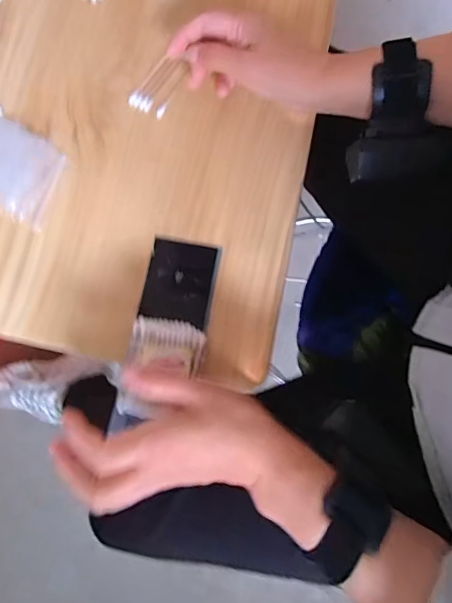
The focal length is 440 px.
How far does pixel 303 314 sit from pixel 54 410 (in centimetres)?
51.2

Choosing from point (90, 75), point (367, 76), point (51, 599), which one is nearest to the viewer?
point (367, 76)

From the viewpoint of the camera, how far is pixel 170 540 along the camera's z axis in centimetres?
47.0

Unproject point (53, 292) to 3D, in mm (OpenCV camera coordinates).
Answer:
(-148, -12, 363)

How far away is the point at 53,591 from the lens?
134.1 cm

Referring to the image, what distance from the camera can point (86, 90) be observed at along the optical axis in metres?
0.359

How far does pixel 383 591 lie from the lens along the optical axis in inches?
11.10

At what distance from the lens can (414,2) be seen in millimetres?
964

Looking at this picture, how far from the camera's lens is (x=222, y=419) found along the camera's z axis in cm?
29.5

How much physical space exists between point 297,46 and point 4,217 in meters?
0.278

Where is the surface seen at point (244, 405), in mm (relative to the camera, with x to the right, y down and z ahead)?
(9, 62, 306)

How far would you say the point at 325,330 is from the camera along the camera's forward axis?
0.489 metres

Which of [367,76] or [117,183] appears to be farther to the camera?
[117,183]

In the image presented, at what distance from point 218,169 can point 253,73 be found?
0.098 m

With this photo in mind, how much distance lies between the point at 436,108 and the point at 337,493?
25.9cm

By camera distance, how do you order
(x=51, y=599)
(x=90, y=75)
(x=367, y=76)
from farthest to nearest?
(x=51, y=599), (x=90, y=75), (x=367, y=76)

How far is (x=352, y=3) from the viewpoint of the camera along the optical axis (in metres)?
0.934

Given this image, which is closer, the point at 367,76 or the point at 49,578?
the point at 367,76

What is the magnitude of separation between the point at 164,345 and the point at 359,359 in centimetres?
22.4

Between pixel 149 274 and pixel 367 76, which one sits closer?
pixel 367 76

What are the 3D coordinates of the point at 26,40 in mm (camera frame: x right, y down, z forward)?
(-186, -243, 351)

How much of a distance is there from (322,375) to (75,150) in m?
0.335

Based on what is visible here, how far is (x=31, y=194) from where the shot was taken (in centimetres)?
35.5
